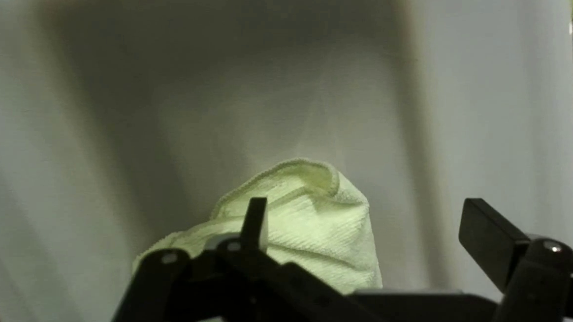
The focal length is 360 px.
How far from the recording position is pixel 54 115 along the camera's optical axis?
210 millimetres

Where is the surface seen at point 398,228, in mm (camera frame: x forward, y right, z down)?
(272, 85, 52)

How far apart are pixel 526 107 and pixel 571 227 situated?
65 mm

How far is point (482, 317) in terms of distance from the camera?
8.5 centimetres

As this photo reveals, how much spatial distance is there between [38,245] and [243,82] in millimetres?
138

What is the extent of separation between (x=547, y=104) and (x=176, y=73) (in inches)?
7.81

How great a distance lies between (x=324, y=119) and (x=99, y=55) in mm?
142

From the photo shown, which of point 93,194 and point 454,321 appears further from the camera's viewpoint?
point 93,194

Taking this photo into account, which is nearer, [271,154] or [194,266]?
[194,266]

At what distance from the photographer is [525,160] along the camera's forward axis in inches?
7.20

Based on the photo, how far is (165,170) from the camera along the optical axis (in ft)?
0.782

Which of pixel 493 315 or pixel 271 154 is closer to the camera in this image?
pixel 493 315

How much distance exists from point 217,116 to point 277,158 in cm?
4.8

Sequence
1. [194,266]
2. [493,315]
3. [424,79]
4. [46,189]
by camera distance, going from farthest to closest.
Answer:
[424,79], [46,189], [194,266], [493,315]

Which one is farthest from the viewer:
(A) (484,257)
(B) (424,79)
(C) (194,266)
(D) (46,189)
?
(B) (424,79)

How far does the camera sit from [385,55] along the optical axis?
23.5 centimetres

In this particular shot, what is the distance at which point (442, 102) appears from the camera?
24.1 centimetres

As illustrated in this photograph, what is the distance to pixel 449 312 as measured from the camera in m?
0.087

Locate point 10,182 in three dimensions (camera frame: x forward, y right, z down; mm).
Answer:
(168, -125, 10)

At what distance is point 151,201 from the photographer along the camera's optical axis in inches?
9.54

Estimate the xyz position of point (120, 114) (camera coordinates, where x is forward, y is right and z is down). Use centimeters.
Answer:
(22.6, -10.2, -2.9)

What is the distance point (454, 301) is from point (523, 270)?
21mm

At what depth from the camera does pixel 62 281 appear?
0.181m
